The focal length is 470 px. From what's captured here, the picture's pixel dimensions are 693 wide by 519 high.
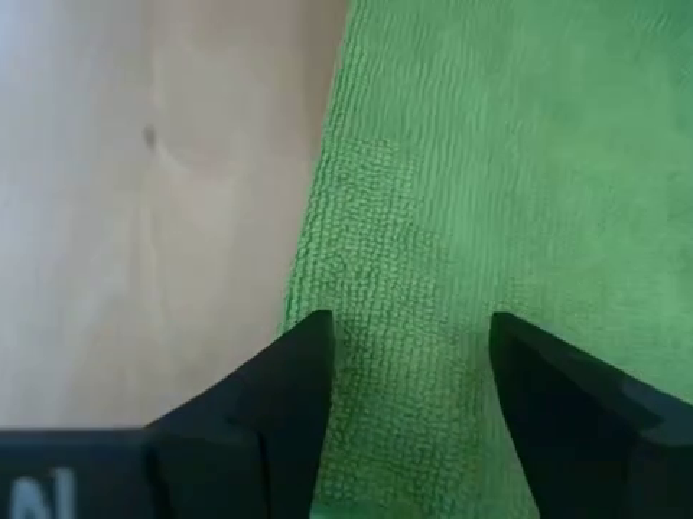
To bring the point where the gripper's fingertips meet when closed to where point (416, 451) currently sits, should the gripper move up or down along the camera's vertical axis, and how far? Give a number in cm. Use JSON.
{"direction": "down", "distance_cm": 2.7}

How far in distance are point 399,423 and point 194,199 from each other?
82 mm

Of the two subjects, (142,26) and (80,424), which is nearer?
(80,424)

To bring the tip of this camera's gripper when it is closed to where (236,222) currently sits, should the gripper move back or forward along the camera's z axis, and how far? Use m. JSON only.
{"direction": "forward", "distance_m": 0.023}

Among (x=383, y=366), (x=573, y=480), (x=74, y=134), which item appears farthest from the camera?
(x=74, y=134)

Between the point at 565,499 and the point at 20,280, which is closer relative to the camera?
the point at 565,499

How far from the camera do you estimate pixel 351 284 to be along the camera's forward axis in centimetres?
12.0

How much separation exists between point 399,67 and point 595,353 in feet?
0.32

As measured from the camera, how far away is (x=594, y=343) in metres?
0.12

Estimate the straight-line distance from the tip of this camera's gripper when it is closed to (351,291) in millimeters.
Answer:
21

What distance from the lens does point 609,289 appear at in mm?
124

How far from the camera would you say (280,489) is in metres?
0.07

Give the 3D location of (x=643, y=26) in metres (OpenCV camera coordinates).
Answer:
(0.097, -0.076, 0.147)

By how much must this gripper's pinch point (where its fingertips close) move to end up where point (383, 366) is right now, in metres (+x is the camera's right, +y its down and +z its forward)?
(-0.006, 0.007, 0.006)

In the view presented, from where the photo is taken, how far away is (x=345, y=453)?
109mm

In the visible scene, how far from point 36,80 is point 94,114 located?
0.075 ft

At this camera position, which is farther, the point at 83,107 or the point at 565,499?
the point at 83,107

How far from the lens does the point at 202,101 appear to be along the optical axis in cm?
14.3

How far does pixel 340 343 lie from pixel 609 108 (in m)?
0.11

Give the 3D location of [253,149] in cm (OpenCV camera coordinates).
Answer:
(-2.7, -3.2, 13.8)

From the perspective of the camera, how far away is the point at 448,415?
0.369 feet

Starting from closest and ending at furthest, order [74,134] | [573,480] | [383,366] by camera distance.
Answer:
1. [573,480]
2. [383,366]
3. [74,134]

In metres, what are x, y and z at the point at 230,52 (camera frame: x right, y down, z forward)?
(-0.036, -0.065, 0.149)

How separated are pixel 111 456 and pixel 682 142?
0.17 m

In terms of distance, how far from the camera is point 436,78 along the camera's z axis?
0.452 ft

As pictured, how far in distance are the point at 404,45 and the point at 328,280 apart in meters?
0.08

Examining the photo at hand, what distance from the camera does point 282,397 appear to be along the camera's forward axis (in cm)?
7.1
